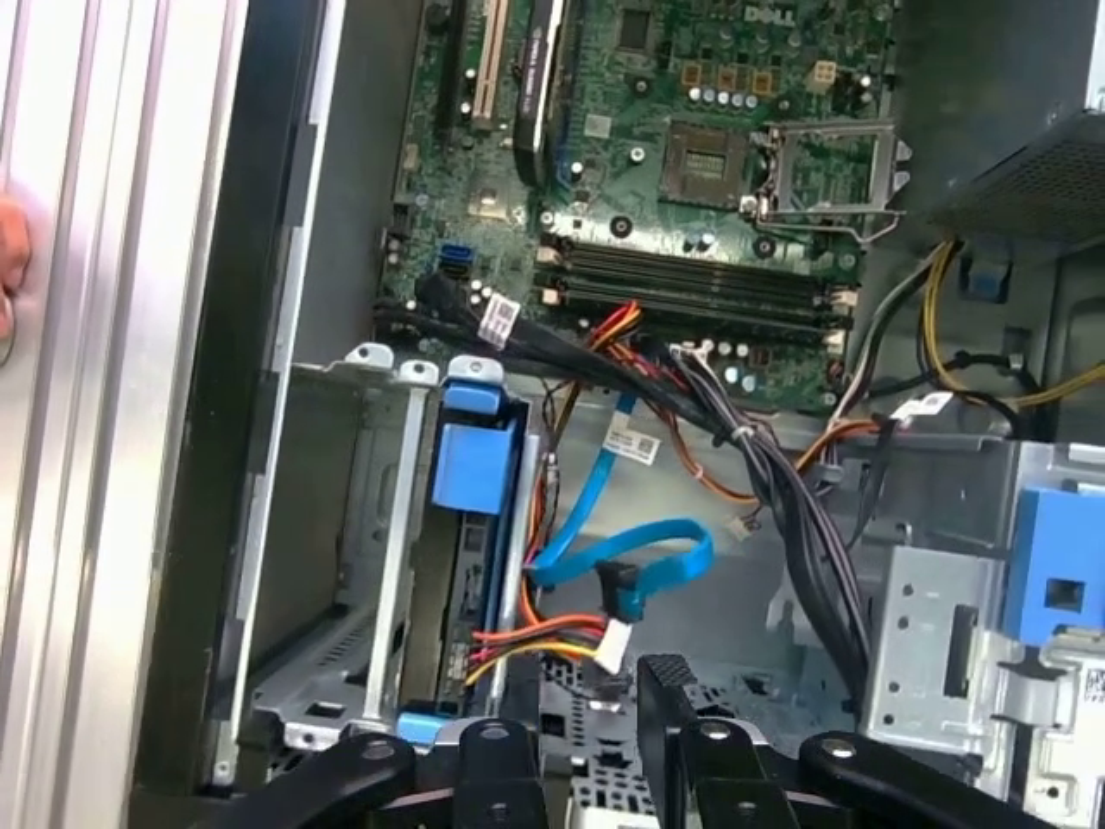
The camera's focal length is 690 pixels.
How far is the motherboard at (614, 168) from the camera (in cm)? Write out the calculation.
Physical span ~ 24.7 cm
Edges: (406, 134), (891, 215)
Span in the image = sqrt((891 - 406)**2 + (215 - 134)**2) = 492 px
Distance = focal length * physical span / span in the image = 690 * 24.7 / 492 = 34.6 cm
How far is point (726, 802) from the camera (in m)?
0.090
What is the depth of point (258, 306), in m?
0.201
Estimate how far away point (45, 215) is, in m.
0.382
